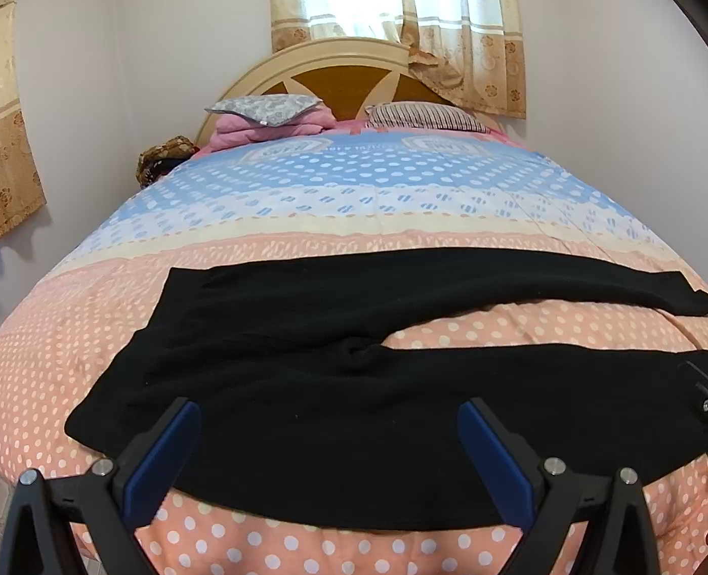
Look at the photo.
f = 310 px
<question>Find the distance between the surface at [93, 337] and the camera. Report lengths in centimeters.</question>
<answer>Its depth is about 28.1 centimeters.</answer>
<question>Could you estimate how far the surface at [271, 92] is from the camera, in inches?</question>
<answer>It's about 58.2 inches away.</answer>
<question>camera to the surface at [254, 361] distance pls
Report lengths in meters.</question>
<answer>Looks like 0.245 meters.</answer>
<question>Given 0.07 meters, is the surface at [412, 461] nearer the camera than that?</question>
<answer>No</answer>
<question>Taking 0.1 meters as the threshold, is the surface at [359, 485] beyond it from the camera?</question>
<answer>Yes</answer>
